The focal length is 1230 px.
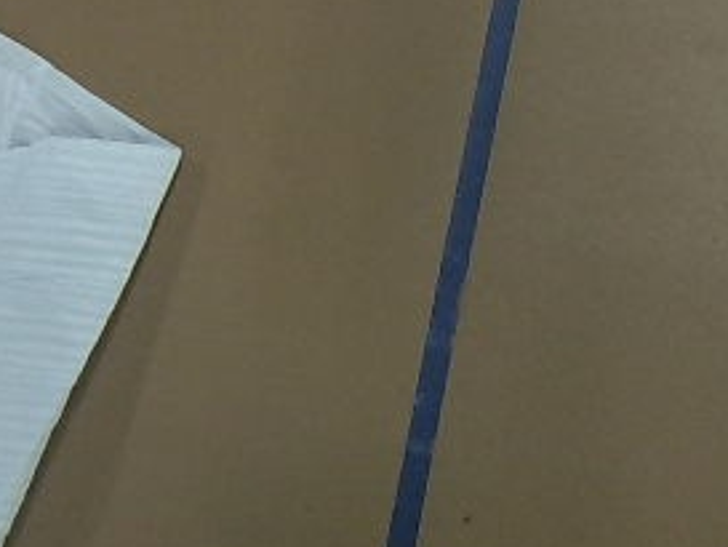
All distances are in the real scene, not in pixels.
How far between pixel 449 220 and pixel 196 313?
0.317 feet

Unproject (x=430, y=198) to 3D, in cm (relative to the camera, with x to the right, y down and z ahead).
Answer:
(2.4, -2.7, 44.6)

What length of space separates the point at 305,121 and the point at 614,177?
0.381 ft

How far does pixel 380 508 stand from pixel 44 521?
117 mm

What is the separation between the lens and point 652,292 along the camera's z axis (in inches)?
16.66

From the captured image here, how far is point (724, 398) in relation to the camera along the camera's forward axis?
1.344 feet

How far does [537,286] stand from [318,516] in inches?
4.30

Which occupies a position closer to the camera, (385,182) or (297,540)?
(297,540)

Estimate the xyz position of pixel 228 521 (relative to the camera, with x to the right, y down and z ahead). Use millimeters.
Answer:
(-46, 85, 429)

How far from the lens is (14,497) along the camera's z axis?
43.4 cm

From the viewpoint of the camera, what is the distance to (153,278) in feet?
1.499

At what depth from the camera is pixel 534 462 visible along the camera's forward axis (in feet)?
1.362

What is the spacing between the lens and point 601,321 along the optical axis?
1.390ft

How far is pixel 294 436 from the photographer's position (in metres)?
0.432

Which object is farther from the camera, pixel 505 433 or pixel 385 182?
pixel 385 182

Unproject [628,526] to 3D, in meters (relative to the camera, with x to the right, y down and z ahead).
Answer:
(0.088, 0.085, 0.405)

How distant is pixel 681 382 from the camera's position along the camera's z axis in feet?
1.357

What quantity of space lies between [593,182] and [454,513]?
127mm

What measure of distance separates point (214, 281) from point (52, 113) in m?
0.093

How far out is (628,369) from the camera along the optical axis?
41.8 centimetres
